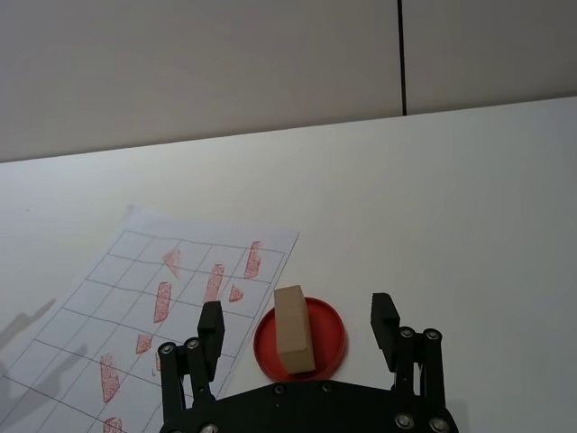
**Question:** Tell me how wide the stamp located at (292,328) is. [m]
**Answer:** In reality, the stamp located at (292,328) is 0.020 m wide.

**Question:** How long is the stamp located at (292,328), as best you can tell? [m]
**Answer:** A ruler laid along the stamp located at (292,328) would read about 0.053 m.

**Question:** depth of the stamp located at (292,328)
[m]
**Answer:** The depth of the stamp located at (292,328) is 0.212 m.

